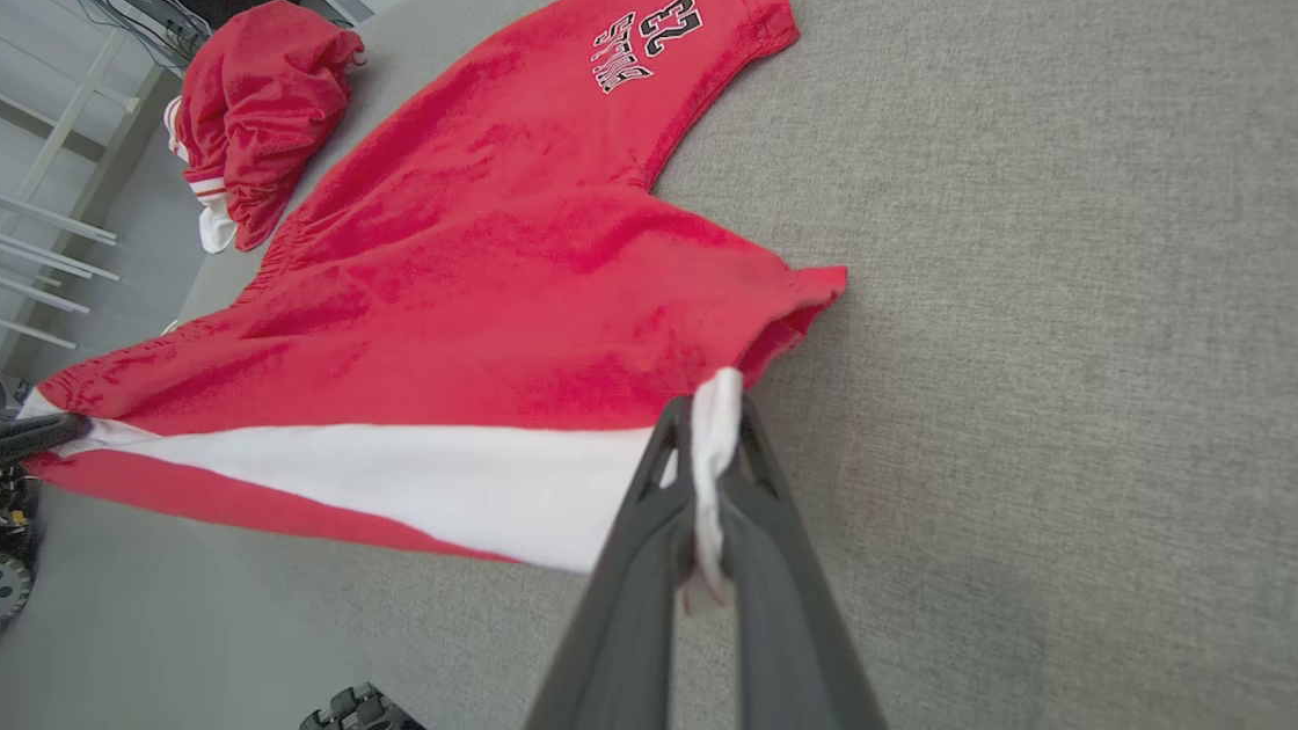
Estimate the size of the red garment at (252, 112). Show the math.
Real size ≈ 17.1 cm
Edges: (201, 197), (314, 13)
Size in the image = √((314 - 201)² + (197 - 13)²) = 216 px
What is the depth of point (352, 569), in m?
0.267
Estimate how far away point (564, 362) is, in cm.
20.3
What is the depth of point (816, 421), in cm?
18.2
